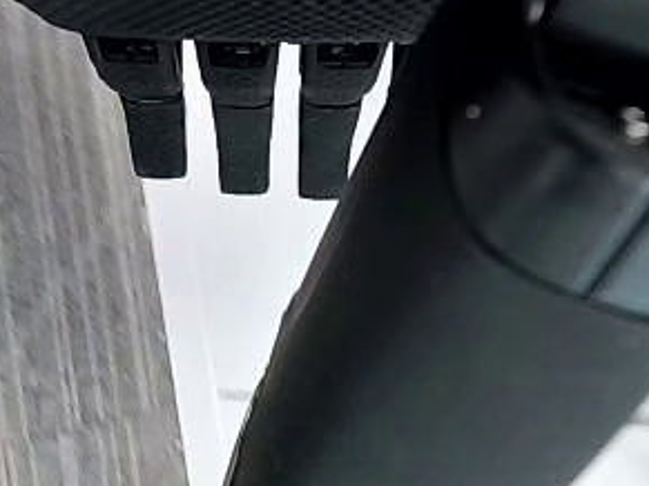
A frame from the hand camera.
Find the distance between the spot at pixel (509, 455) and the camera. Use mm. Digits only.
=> 63
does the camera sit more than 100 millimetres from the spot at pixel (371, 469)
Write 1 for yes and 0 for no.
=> 0
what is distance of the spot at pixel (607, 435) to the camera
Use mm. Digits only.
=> 63
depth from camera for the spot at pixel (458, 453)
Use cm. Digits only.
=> 6.3
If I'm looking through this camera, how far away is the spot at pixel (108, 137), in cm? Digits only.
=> 63.3
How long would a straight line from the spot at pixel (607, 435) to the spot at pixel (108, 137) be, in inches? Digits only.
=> 24.7
